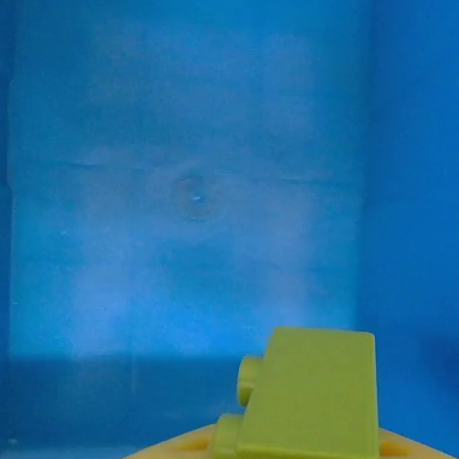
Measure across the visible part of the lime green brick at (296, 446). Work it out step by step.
Real span: about 2.4 cm
Edge pixels: (214, 446), (379, 446)
Span in the image = 379 - 214 = 165 px
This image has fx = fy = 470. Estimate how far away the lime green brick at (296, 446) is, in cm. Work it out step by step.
Distance = focal length * real span / span in the image = 470 * 2.4 / 165 = 6.8 cm
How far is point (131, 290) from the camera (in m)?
0.169
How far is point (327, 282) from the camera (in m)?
0.184
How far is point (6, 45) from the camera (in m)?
0.151
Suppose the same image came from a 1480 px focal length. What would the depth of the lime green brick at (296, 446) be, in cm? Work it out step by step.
Distance = focal length * real span / span in the image = 1480 * 2.4 / 165 = 21.5 cm
